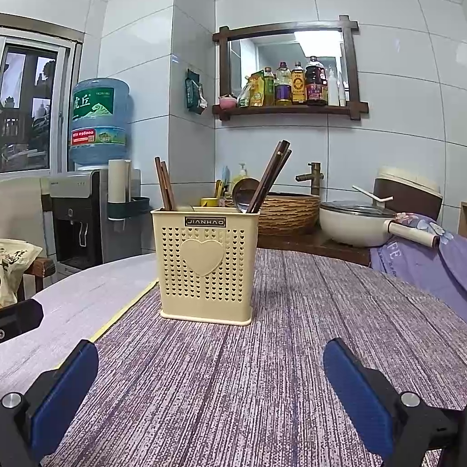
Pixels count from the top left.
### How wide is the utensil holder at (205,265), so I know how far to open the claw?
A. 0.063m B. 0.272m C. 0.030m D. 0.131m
D. 0.131m

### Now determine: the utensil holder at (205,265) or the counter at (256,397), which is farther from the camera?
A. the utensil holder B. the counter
A. the utensil holder

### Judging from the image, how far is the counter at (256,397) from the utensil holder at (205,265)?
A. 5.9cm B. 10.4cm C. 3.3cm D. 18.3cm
D. 18.3cm

